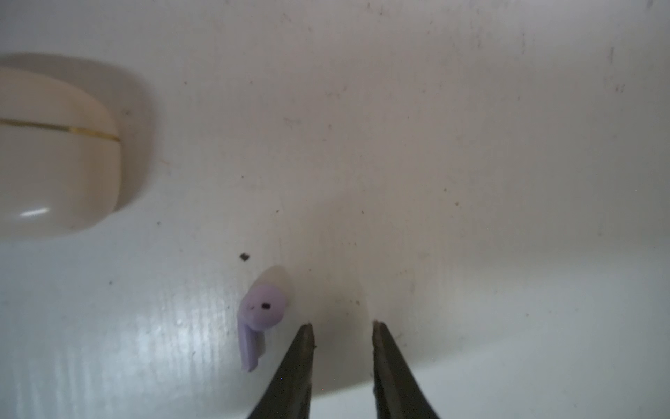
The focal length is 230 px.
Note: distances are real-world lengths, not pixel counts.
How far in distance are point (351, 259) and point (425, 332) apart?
0.169ft

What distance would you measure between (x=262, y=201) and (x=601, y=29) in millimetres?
209

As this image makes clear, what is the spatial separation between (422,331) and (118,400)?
12.4cm

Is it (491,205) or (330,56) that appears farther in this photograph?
(491,205)

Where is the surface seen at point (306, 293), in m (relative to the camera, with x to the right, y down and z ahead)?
(-0.015, 0.036, 0.101)

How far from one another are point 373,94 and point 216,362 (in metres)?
0.124

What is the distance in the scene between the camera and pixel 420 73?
0.361 ft

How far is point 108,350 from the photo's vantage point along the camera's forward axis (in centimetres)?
8.4

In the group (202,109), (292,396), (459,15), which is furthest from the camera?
(459,15)

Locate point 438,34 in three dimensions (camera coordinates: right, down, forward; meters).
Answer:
(0.047, -0.076, 0.112)

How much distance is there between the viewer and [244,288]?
95 mm

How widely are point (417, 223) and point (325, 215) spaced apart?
44 mm

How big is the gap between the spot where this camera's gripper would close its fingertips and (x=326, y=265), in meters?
0.028

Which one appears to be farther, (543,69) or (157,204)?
(543,69)

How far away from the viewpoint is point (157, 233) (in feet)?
0.282

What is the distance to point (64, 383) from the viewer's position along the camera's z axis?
8.1 cm

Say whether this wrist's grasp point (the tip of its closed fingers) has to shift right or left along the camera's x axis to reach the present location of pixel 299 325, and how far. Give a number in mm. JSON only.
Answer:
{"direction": "left", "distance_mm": 18}

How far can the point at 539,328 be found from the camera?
0.423ft

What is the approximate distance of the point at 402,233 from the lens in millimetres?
110

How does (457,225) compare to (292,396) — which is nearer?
(292,396)

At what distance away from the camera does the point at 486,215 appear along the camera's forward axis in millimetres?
120

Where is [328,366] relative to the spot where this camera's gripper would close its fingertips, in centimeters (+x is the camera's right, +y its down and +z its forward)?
(-0.6, 1.7, 0.9)

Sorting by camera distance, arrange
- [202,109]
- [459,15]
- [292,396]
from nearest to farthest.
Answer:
1. [292,396]
2. [202,109]
3. [459,15]

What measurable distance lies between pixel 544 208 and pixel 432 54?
9.7 cm

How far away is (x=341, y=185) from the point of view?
0.103 m

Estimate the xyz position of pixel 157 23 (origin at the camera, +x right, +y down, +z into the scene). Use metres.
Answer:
(-0.066, -0.061, 0.085)

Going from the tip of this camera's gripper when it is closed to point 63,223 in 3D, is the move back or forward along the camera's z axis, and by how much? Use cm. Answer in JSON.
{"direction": "back", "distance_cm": 2.7}
